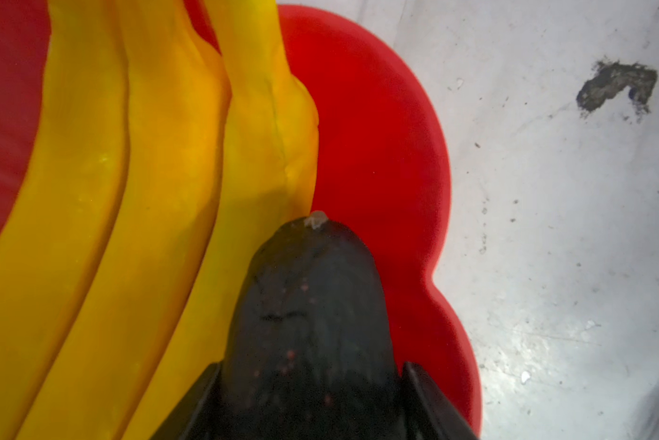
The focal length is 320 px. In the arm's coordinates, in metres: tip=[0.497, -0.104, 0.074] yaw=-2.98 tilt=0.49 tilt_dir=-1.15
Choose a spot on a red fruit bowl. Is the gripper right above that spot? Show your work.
Red fruit bowl: at (386, 127)
Where the gripper would land: (314, 386)
Gap right in the picture ≈ 0.022 m
Gap up in the picture ≈ 0.072 m
Picture right, in the arm's axes = (cos(yaw), sin(yaw)) = (cos(-2.98), sin(-2.98)) = (-0.987, -0.161)
Picture up, in the arm's axes = (-sin(yaw), cos(yaw)) = (0.161, -0.987)
Move = gap right × picture right + gap up × picture up = 0.022 × (-0.987, -0.161) + 0.072 × (0.161, -0.987) = (-0.010, -0.075) m
New position = tip + move = (0.497, -0.104) + (-0.010, -0.075) = (0.487, -0.179) m
Distance to move = √((-0.010)² + (-0.075)²) = 0.076 m
Lined up (within 0.02 m)? 0.076 ≥ 0.02, so no
